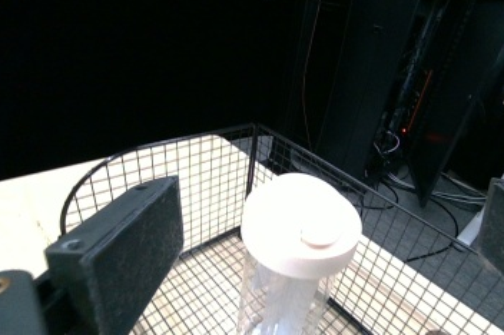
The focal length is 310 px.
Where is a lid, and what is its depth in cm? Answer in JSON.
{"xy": [302, 226], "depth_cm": 19.7}
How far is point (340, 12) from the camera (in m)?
1.450
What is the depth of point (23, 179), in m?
0.452
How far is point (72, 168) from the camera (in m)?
0.496
